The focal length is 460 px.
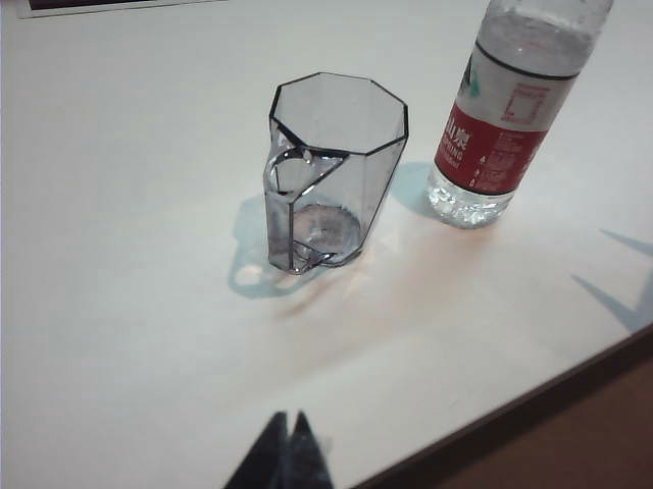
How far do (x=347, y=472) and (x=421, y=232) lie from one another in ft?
0.592

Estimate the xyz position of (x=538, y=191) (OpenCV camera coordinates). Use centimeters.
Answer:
(17.5, -4.7, 40.1)

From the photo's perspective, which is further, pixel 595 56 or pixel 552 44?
pixel 595 56

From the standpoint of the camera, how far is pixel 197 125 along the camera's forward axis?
406 millimetres

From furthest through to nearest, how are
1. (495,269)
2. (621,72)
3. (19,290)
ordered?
1. (621,72)
2. (495,269)
3. (19,290)

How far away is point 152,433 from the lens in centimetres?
23.6

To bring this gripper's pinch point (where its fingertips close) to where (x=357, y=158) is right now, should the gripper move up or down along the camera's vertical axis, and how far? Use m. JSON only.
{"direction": "up", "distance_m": 0.084}

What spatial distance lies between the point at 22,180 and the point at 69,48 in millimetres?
198

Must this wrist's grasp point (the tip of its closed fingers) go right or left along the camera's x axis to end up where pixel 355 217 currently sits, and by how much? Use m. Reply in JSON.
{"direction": "right", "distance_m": 0.022}

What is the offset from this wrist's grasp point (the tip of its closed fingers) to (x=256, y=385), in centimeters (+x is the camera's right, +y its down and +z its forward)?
(-3.4, 4.0, 16.3)

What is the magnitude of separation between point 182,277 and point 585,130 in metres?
0.419

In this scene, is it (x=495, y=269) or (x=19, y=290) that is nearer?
(x=19, y=290)

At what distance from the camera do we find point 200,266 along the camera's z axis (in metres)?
0.307

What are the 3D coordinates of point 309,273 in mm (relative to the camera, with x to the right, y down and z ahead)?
(-17, 19, 313)

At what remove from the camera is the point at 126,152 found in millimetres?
372

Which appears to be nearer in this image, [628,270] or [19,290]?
[19,290]

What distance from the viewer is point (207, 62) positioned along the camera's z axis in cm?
47.7

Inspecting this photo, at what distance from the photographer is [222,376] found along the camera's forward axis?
0.259m

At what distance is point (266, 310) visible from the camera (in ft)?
0.953

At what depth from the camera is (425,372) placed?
276 mm

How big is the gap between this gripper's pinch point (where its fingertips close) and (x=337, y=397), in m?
0.171

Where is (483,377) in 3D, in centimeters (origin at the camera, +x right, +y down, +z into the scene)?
(8.8, 7.9, 27.8)

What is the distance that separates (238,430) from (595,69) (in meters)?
0.590

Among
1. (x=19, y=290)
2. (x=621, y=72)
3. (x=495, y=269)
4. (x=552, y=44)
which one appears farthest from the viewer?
(x=621, y=72)

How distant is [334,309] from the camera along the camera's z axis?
29.7 centimetres

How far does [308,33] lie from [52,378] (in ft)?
1.494

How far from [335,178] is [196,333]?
0.404 ft
